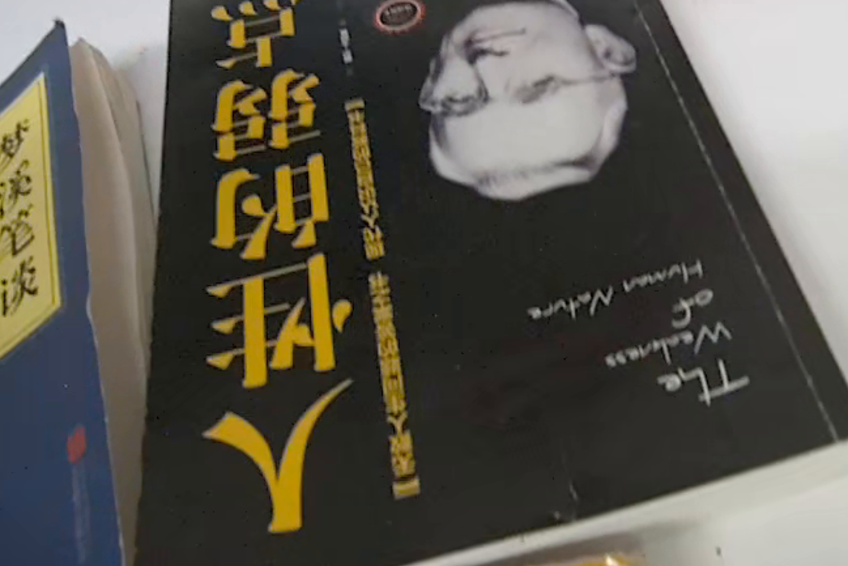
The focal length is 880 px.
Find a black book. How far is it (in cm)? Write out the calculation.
Position in the image: (489, 347)
Edges: (153, 326), (739, 169)
Size in pixels = sqrt((739 - 153)^2 + (326 - 169)^2) = 607 px
Physical size: about 14.8 cm
Depth = focal length * physical size / size in pixels = 880 * 14.8 / 607 = 21.5 cm
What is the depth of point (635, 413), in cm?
18.2
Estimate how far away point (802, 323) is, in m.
0.19
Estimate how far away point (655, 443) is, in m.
0.18
